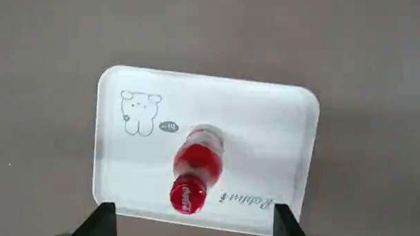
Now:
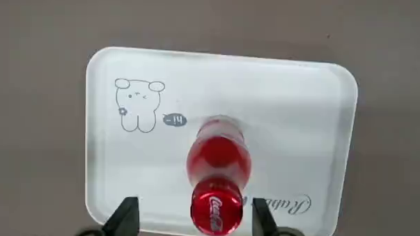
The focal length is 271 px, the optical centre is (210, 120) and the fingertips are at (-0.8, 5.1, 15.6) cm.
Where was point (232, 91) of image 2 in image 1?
[217, 106]
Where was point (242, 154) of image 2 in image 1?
[214, 159]
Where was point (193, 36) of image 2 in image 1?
[187, 59]
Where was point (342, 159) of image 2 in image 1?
[305, 164]
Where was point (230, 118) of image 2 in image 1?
[214, 127]
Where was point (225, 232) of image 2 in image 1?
[192, 212]
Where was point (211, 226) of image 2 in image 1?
[182, 207]
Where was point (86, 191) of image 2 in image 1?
[93, 181]
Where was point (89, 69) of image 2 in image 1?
[100, 82]
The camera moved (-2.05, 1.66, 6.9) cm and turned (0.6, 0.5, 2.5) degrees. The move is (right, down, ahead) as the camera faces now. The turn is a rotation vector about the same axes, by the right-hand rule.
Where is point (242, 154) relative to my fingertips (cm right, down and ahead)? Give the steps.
Same point in image 1: (214, 159)
Lens distortion: small
Without the rotation = (214, 159) rotated by (-0.6, -0.5, -2.5) degrees = (213, 162)
Parallax in x = 213 − 242 = -29 px
Pixels from centre = 213 − 210 = 3 px
Depth = (focal length × move right − pixels from centre × move ahead) / parallax = (271 × (-2.05) − 3 × 6.9) / (-29) = (-555.55 − 20.7) / (-29) = -576.25 / (-29) = 19.9 cm
Right of the camera = (x − centre x) × depth / focal length = (242 − 210) × 19.9 / 271 = 2.3 cm
Down from the camera = (y − centre y) × depth / focal length = (154 − 120) × 19.9 / 271 = 2.5 cm
From the fingertips = (right, down, depth) − fingertips = (2.3, 2.5, 19.9) − (-0.8, 5.1, 15.6) = (3.1, -2.6, 4.3) cm
Between the fingers? no
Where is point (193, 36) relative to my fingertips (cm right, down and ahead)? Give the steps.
Same point in image 1: (187, 59)
Lens distortion: small
Without the rotation = (187, 59) rotated by (-0.6, -0.5, -2.5) degrees = (182, 63)
Parallax in y = 63 − 36 = 27 px
Pixels from centre = 63 − 120 = -57 px
Depth = (focal length × move down − pixels from centre × move ahead) / parallax = (271 × 1.66 − (-57) × 6.9) / 27 = (449.86 − (-393.3)) / 27 = 843.16 / 27 = 31.2 cm
Right of the camera = (x − centre x) × depth / focal length = (193 − 210) × 31.2 / 271 = -2.0 cm
Down from the camera = (y − centre y) × depth / focal length = (36 − 120) × 31.2 / 271 = -9.7 cm
From the fingertips = (right, down, depth) − fingertips = (-2.0, -9.7, 31.2) − (-0.8, 5.1, 15.6) = (-1.2, -14.8, 15.6) cm
Between the fingers? no
